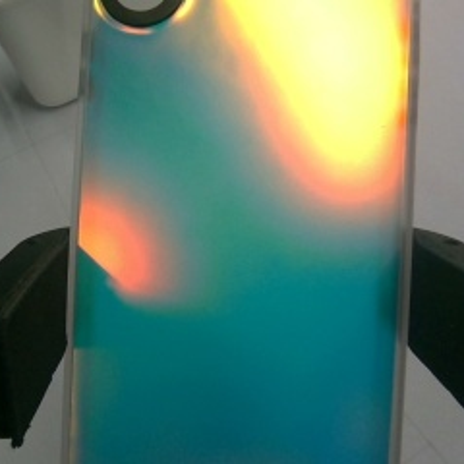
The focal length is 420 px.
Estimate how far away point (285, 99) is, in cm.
7.7
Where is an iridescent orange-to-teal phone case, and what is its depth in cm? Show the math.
Pixel: (236, 362)
Endpoints: (77, 228), (406, 235)
Span in pixels = √((406 - 77)² + (235 - 228)²) = 329 px
Physical span ≈ 6.1 cm
Distance from the camera = focal length · physical span / span in pixels = 420 · 6.1 / 329 = 7.8 cm
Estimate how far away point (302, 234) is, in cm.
7.8
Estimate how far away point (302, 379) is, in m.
0.077
